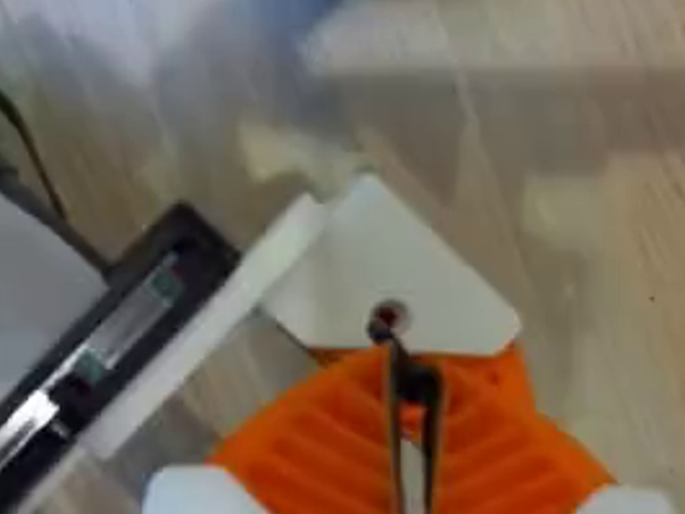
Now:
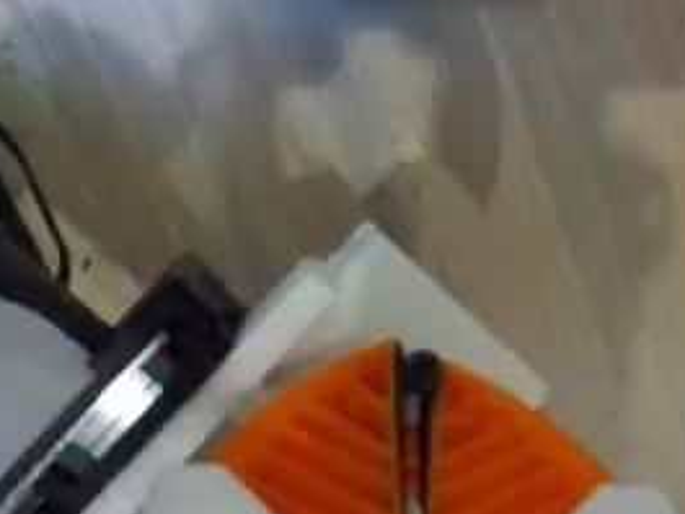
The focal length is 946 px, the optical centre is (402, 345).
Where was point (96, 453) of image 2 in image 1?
[108, 364]
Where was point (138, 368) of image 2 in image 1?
[147, 284]
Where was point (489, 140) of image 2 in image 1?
[446, 150]
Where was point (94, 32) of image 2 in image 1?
[75, 39]
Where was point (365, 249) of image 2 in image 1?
[356, 186]
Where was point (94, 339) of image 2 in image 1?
[103, 263]
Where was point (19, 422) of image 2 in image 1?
[40, 320]
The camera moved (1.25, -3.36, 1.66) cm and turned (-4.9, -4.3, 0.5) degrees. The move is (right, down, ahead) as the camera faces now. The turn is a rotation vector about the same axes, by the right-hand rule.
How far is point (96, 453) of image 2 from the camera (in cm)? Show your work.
Match in image 1: (108, 364)
Lens distortion: small
Without the rotation = (108, 364) rotated by (4.9, 4.3, -0.5) degrees = (184, 286)
Shift in y = 286 - 453 = -167 px
Pixels from centre = 286 - 345 = -59 px
Depth = (focal length · move down - pixels from centre · move ahead) / shift = (946 · (-3.36) - (-59) · 1.66) / (-167) = (-3178.56 - (-97.94)) / (-167) = -3080.62 / (-167) = 18.4 cm
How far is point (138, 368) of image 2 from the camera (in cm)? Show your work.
Match in image 1: (147, 284)
Lens distortion: small
Without the rotation = (147, 284) rotated by (4.9, 4.3, -0.5) degrees = (219, 206)
Shift in y = 206 - 368 = -162 px
Pixels from centre = 206 - 345 = -139 px
Depth = (focal length · move down - pixels from centre · move ahead) / shift = (946 · (-3.36) - (-139) · 1.66) / (-162) = (-3178.56 - (-230.74)) / (-162) = -2947.82 / (-162) = 18.2 cm
